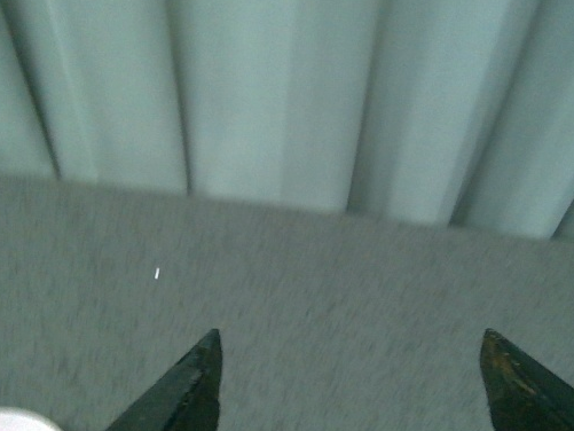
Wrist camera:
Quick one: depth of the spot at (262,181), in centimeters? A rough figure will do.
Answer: 47 centimeters or so.
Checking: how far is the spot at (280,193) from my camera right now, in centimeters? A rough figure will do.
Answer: 47 centimeters, roughly.
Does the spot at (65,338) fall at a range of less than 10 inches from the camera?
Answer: no
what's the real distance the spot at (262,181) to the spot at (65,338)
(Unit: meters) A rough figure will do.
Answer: ~0.23 meters
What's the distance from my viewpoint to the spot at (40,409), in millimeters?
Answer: Roughly 343 millimeters from the viewpoint.
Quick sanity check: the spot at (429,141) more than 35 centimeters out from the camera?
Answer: yes
